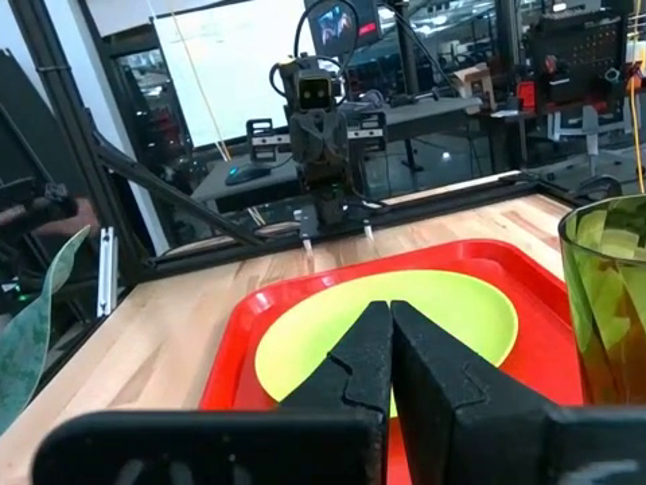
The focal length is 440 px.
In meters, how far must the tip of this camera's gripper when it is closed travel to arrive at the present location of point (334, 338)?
0.356

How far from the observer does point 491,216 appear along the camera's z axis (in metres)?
0.702

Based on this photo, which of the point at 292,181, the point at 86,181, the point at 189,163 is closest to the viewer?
the point at 86,181

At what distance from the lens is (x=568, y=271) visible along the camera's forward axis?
194 millimetres

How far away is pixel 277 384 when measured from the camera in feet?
1.260

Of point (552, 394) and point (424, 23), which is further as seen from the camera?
point (424, 23)

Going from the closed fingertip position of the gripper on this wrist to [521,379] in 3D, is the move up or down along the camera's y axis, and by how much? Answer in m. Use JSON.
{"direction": "down", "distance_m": 0.089}

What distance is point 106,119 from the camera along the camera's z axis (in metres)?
3.197

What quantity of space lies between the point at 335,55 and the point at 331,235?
0.831 meters

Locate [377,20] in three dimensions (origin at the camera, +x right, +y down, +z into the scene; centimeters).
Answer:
(14.8, -59.7, 117.0)

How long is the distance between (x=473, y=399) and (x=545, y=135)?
2.945 metres

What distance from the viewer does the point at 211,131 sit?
10.529 ft

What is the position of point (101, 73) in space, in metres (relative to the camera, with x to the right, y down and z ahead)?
(-1.595, -1.220, 3.252)

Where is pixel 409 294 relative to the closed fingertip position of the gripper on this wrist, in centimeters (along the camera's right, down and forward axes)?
(8.2, 4.1, 38.7)

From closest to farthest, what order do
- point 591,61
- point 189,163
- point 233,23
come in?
point 591,61 → point 233,23 → point 189,163

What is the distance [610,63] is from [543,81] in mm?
353

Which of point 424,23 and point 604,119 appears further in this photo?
point 424,23

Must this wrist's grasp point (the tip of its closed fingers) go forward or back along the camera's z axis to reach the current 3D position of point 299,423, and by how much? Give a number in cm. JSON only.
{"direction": "back", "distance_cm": 7.3}

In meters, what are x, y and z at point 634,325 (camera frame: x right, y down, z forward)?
(0.125, 0.033, 0.165)

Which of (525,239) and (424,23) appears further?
(424,23)

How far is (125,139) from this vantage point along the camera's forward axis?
3374 mm

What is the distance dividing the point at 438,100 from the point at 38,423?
1.242 metres

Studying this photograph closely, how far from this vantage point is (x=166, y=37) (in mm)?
3005

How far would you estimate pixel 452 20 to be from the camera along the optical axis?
10.791ft

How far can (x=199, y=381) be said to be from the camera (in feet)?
1.470

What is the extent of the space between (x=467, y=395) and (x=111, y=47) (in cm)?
392.0

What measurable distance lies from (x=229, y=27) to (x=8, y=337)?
316.9 centimetres
